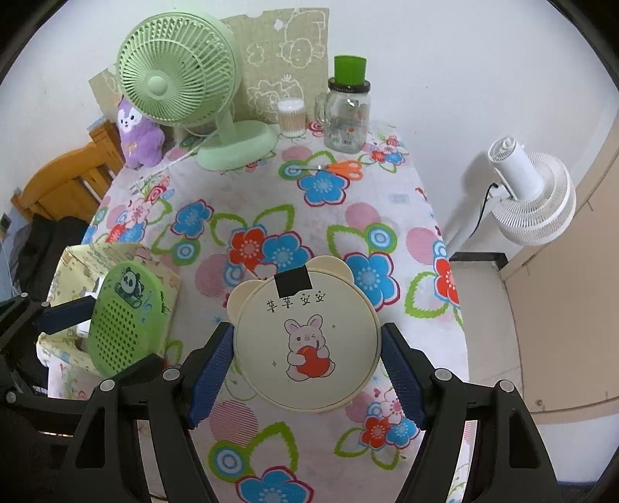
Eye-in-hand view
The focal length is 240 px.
Prompt: How far into the scene is the cream round bunny case @ (306, 341), counting from the camera? Reply in plain English.
Response: The camera sees the cream round bunny case @ (306, 341) at a depth of 11.0cm.

Prompt: The spot at (406, 205) closer than 80cm to the lens? Return a boolean.
Response: true

